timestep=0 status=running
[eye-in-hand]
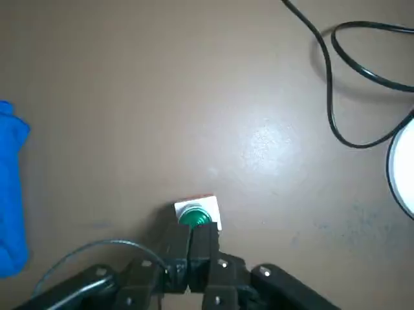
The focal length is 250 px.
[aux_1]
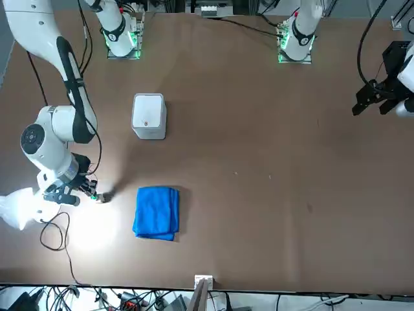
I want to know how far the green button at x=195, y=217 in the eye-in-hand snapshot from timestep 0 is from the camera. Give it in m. 0.186 m
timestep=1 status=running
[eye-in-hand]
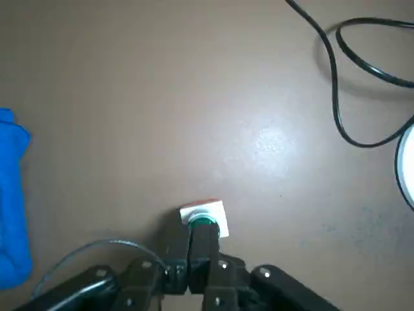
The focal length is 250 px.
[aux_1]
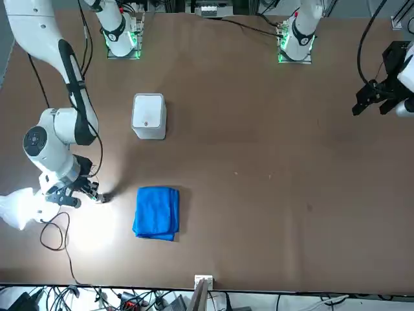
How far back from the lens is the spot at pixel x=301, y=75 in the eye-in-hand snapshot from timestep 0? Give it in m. 0.264 m
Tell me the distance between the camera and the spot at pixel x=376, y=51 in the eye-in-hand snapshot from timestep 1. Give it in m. 0.261 m
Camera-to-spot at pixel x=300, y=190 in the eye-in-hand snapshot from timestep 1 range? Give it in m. 0.256 m
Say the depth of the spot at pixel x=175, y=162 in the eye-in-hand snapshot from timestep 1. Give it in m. 0.256 m
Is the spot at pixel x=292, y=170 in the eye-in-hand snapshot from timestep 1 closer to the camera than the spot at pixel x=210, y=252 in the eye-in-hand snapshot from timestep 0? nope
